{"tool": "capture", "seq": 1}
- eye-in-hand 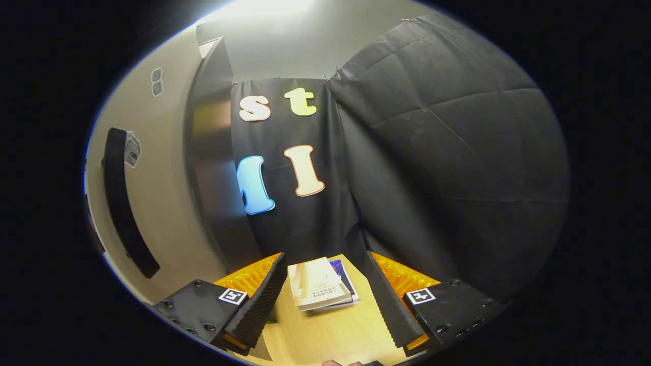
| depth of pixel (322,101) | 40.0 inches |
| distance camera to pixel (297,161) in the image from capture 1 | 35.1 inches |
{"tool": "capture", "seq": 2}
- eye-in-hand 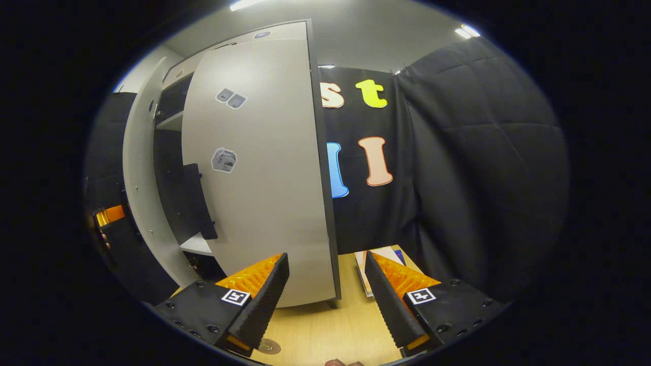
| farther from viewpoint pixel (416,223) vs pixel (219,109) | Pixel (416,223) |
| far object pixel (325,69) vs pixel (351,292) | Pixel (325,69) |
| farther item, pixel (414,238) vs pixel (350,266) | Pixel (414,238) |
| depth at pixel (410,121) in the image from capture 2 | 34.9 inches |
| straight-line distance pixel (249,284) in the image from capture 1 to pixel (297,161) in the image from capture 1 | 33.5 inches |
